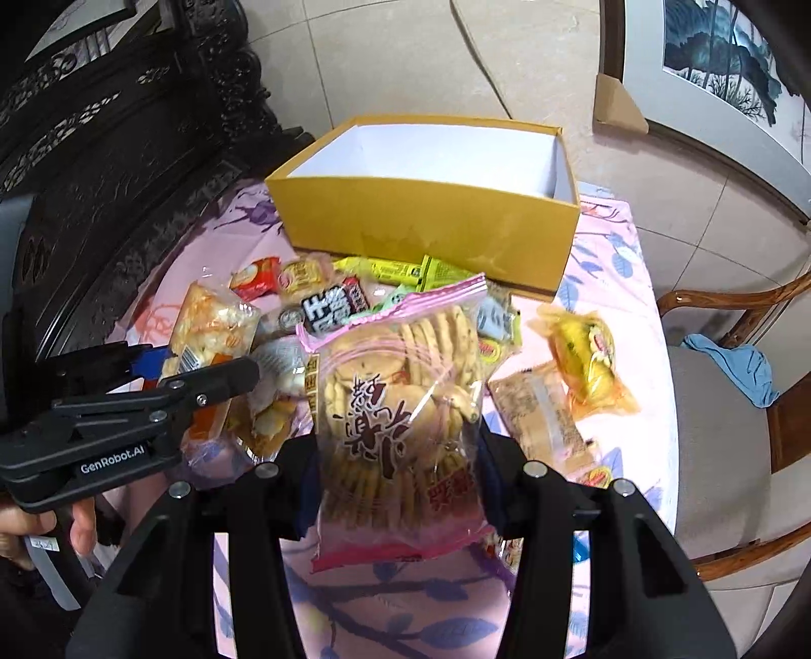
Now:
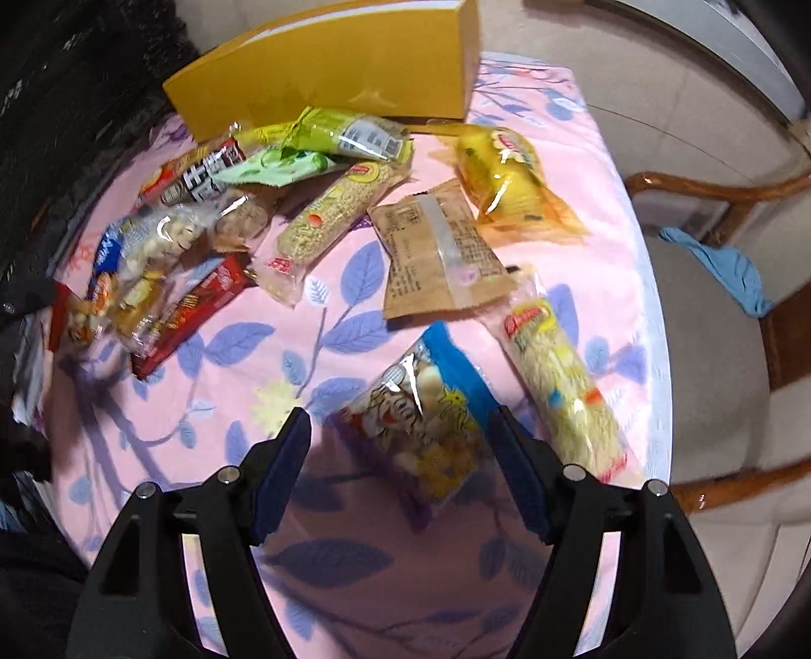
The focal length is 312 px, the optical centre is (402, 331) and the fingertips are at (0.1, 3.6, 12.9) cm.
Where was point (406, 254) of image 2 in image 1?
[528, 438]
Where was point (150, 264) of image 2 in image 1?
[284, 399]
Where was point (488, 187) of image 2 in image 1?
[581, 380]
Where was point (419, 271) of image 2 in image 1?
[536, 451]
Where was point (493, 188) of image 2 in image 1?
[586, 386]
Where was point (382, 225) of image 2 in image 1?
[506, 406]
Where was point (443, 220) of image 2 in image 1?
[551, 409]
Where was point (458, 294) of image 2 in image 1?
[558, 466]
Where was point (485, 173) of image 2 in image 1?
[580, 366]
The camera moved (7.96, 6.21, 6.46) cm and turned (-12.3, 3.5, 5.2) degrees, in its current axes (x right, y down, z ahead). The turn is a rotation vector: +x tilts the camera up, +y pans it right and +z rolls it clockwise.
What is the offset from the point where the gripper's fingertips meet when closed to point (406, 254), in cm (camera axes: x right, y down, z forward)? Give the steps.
In image 1: (528, 438)
Lens distortion: too large to triangulate
Depth: about 15.3 cm
Right of the camera = (x - centre x) * depth / focal length = (406 - 402) * 15.3 / 312 = 0.2 cm
Down from the camera = (y - centre y) * depth / focal length = (254 - 331) * 15.3 / 312 = -3.8 cm
From the fingertips = (right, down, depth) - fingertips = (0.2, -3.8, 15.3) - (0.1, 3.6, 12.9) = (0.1, -7.4, 2.4) cm
Between the fingers? no
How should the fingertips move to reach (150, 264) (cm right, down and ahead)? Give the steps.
In image 1: (284, 399)
Lens distortion: too large to triangulate
Depth: about 17.1 cm
Right of the camera: about -18.6 cm
Down from the camera: about -5.0 cm
From the fingertips = (right, down, depth) - fingertips = (-18.6, -5.0, 17.1) - (0.1, 3.6, 12.9) = (-18.7, -8.6, 4.2) cm
Between the fingers? no
